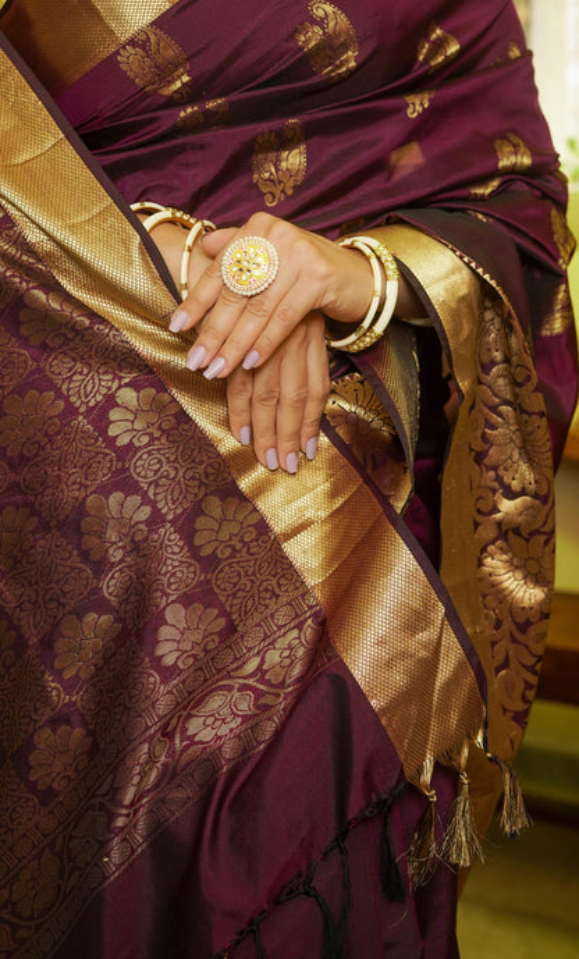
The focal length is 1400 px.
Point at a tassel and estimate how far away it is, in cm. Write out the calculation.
Position in the image: (423, 834)
Edge pixels: (419, 885), (430, 759)
Apparent size = sqrt((430 - 419)**2 + (885 - 759)**2) = 126 px
True size ~ 8.3 cm
Distance = focal length * true size / apparent size = 1400 * 8.3 / 126 = 92.2 cm
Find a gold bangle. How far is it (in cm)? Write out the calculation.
Position in the image: (390, 298)
Edge pixels: (365, 348), (379, 241)
Apparent size = sqrt((379 - 365)**2 + (348 - 241)**2) = 108 px
True size ~ 7.5 cm
Distance = focal length * true size / apparent size = 1400 * 7.5 / 108 = 97.2 cm
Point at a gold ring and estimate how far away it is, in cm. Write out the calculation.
Position in the image: (249, 265)
Edge pixels: (233, 291), (267, 240)
Apparent size = sqrt((267 - 233)**2 + (291 - 240)**2) = 61 px
True size ~ 4.0 cm
Distance = focal length * true size / apparent size = 1400 * 4.0 / 61 = 91.8 cm
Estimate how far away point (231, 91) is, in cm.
100.7
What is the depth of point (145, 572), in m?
0.893
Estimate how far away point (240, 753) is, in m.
0.864
